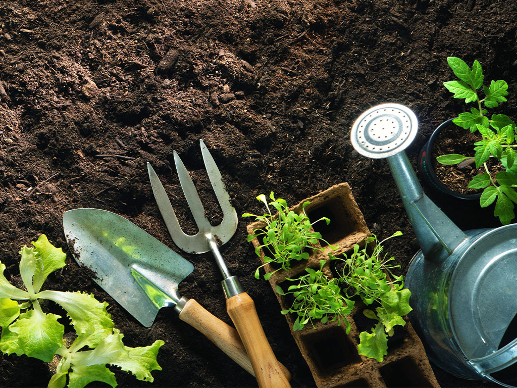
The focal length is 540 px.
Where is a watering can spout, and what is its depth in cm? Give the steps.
Pixel: (390, 147)
Edges: (371, 108), (448, 255)
Size in pixels = sqrt((448 - 371)^2 + (255 - 108)^2) = 166 px
Real size ≈ 16.6 cm
Distance = focal length * real size / size in pixels = 540 * 16.6 / 166 = 54.0 cm
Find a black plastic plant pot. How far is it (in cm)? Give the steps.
Pixel: (430, 171)
Edges: (428, 140), (449, 196)
Size in pixels = sqrt((449 - 428)^2 + (196 - 140)^2) = 60 px
Real size ≈ 6.6 cm
Distance = focal length * real size / size in pixels = 540 * 6.6 / 60 = 59.4 cm
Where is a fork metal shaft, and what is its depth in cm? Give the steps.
Pixel: (228, 278)
Edges: (208, 233), (235, 295)
Size in pixels = sqrt((235 - 208)^2 + (295 - 233)^2) = 68 px
Real size ≈ 7.2 cm
Distance = focal length * real size / size in pixels = 540 * 7.2 / 68 = 57.2 cm
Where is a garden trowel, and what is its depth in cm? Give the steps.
Pixel: (142, 274)
Edges: (64, 213), (254, 374)
Size in pixels = sqrt((254 - 64)^2 + (374 - 213)^2) = 249 px
Real size ≈ 27.3 cm
Distance = focal length * real size / size in pixels = 540 * 27.3 / 249 = 59.2 cm
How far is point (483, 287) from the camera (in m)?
0.488
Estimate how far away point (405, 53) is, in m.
0.614
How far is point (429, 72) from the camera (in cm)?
61.4
